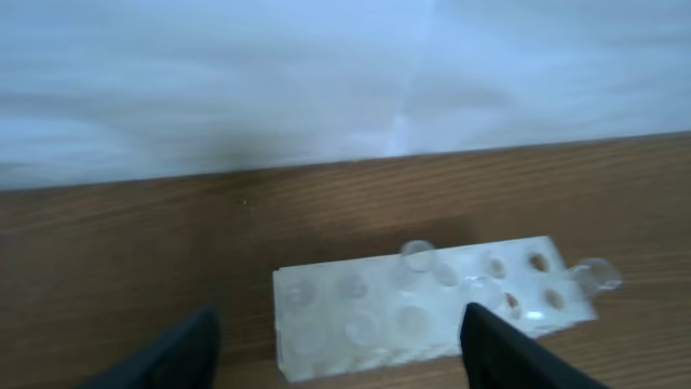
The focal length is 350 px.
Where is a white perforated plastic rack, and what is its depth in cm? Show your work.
Pixel: (370, 309)
Opposite edges: (276, 326), (569, 273)
Size in pixels = √((569 − 276)² + (326 − 273)²) = 298 px
Physical size ≈ 18.0 cm
Distance from the camera = focal length × physical size / size in pixels = 350 × 18.0 / 298 = 21.1 cm
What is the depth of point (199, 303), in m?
0.28
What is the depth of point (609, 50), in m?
0.30
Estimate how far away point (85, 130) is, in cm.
28.5
